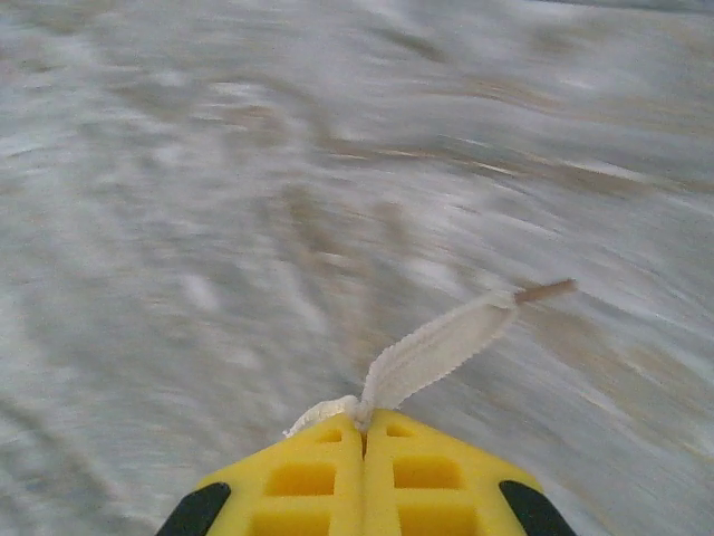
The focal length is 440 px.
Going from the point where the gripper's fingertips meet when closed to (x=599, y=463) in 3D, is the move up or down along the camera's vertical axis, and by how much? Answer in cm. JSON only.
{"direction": "down", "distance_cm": 6.4}

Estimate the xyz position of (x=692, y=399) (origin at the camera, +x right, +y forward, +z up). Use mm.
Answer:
(168, 217, -66)

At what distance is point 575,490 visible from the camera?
0.720 ft

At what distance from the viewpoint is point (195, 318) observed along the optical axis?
289 millimetres

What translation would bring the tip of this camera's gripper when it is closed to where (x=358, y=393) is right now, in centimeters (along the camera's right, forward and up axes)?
(-0.1, 16.1, -3.8)

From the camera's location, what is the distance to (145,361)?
0.290 m

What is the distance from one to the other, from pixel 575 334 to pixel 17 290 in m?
0.389

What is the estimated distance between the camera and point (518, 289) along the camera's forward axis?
0.813 feet

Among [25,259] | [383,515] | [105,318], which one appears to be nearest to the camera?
[383,515]

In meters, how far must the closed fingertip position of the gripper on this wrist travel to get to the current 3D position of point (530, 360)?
0.173

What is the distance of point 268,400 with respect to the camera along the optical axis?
10.46 inches

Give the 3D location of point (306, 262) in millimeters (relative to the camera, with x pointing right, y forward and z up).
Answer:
(-34, 280, 4)

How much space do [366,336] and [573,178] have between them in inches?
6.06

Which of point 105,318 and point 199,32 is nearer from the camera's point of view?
point 105,318

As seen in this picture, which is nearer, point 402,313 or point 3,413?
point 402,313

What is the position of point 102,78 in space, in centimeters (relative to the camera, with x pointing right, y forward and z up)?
(-21.3, 35.8, 15.7)

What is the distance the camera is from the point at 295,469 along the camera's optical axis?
7.2cm

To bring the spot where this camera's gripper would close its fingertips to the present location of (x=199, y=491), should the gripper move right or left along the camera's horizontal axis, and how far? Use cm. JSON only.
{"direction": "left", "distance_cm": 2.4}

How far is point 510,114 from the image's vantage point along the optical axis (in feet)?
0.892

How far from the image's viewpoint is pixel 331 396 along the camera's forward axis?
0.258 metres

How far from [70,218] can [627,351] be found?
1.270ft

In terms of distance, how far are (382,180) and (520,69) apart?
0.371 ft

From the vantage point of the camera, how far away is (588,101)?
26.3 cm

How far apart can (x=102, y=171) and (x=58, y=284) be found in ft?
0.300

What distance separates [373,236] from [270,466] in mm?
212

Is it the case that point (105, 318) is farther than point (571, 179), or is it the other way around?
point (105, 318)

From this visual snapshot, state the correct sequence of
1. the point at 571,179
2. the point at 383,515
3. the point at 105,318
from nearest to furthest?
the point at 383,515 → the point at 571,179 → the point at 105,318
